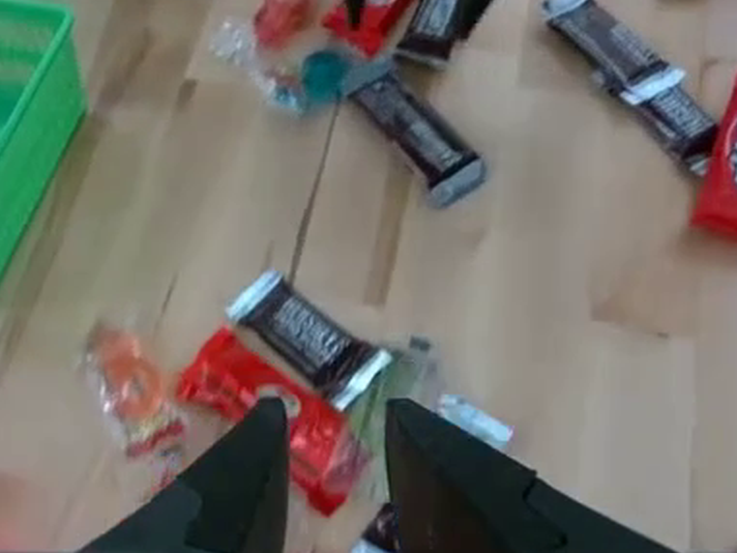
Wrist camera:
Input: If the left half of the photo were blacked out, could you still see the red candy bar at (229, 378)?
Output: no
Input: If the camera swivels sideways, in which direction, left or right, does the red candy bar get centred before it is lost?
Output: left
